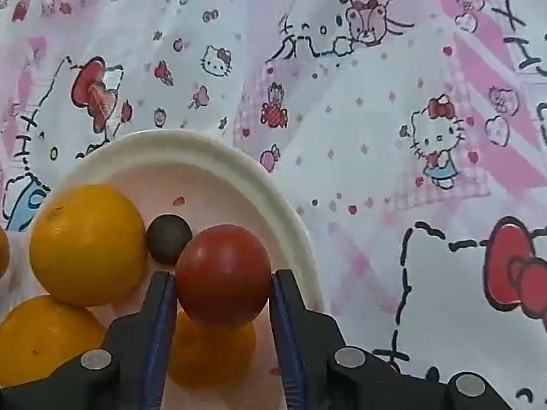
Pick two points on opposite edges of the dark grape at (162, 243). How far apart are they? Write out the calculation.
Actual span ≈ 2.5 cm
Opposite edges: (153, 260), (179, 216)
Span in the image = sqrt((179 - 153)^2 + (260 - 216)^2) = 51 px
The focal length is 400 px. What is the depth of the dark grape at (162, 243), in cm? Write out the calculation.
Depth = focal length * actual span / span in the image = 400 * 2.5 / 51 = 19.6 cm
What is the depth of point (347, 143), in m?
0.169
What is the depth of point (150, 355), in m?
0.079
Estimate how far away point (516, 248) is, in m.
0.113
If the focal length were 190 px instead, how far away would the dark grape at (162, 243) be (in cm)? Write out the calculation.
Depth = focal length * actual span / span in the image = 190 * 2.5 / 51 = 9.3 cm
